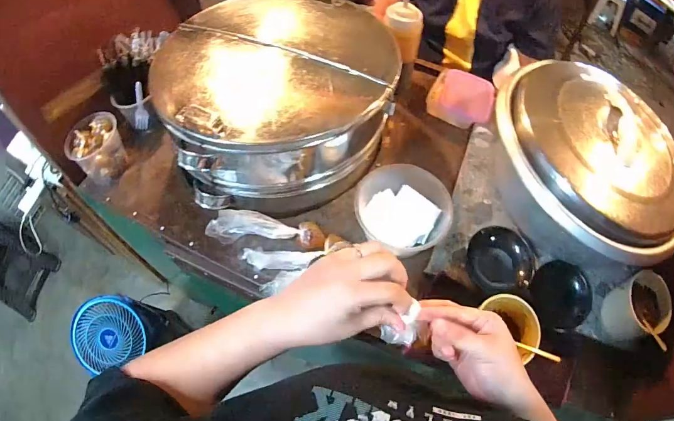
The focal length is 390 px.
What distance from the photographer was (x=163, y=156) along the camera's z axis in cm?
70.8

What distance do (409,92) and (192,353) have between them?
672 mm

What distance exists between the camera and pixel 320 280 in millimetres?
324

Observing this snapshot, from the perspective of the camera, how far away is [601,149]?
48.3cm

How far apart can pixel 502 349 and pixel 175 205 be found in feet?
1.88

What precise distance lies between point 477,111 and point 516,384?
0.58 meters

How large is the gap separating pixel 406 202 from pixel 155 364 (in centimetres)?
100.5

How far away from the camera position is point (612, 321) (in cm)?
53.6

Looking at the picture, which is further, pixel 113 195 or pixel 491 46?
pixel 491 46

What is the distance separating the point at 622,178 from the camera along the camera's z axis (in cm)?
46.0

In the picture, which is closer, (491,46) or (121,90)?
(121,90)

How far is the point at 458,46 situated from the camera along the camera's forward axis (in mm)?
886

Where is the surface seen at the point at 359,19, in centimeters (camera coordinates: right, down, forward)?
(3.5, -32.9, 60.5)

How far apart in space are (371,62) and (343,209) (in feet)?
0.84

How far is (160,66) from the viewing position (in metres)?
0.53

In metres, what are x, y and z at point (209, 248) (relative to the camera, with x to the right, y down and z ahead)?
(-0.212, 0.060, 0.615)

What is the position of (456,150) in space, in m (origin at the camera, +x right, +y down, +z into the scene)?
(0.231, -0.119, 0.725)

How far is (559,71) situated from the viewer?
0.58 m

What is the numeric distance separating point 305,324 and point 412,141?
512 mm

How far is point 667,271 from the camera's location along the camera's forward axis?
51.8cm
